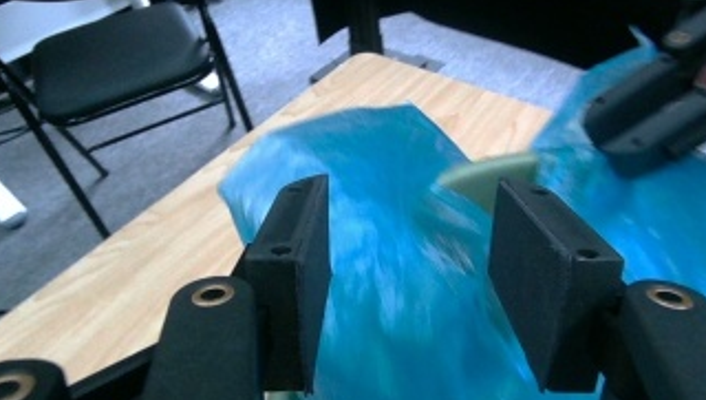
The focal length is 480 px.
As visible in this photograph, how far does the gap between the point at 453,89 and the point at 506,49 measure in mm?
1245

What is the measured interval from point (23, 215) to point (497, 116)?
1406 mm

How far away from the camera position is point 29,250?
51.88 inches

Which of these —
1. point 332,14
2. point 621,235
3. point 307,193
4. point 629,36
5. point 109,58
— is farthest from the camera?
point 332,14

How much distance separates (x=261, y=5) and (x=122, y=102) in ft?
4.539

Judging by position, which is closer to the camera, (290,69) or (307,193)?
(307,193)

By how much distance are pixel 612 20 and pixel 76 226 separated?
1550 millimetres

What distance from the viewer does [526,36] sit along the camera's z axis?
4.649 ft

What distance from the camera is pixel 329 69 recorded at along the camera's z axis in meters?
1.752

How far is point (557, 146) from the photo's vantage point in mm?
202

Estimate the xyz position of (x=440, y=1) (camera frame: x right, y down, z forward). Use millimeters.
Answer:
(285, -648, 1552)

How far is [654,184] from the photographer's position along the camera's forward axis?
0.175 metres

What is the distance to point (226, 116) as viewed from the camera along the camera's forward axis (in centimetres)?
164.1

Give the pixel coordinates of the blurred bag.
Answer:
[402, 268]

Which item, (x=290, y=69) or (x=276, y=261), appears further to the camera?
(x=290, y=69)

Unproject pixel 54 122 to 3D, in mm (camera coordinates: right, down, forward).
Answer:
(-609, -158, 992)

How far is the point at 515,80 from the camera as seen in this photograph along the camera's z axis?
1.564m

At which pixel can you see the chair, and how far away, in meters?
[113, 58], 1.083 meters

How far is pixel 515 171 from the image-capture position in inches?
8.09
